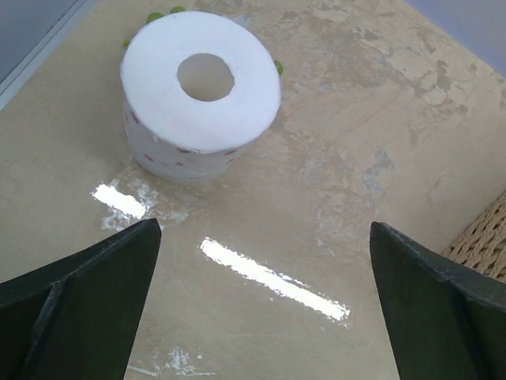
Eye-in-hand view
**Would a leftward sideways sweep of the gripper, in the camera's view, be the direction that could clip the cream-wrapped paper towel roll?**
yes

**If the camera image were mistakenly flipped horizontally, would the cream-wrapped paper towel roll appear to the left or right of the gripper?**
right

